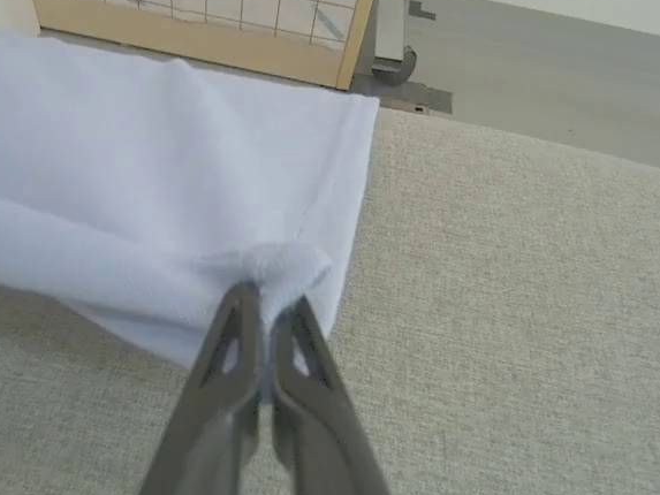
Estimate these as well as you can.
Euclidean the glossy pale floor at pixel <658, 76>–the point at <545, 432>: 39.0 inches.
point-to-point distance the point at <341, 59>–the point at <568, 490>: 28.0 inches.
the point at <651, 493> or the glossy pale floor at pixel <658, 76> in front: The point at <651, 493>.
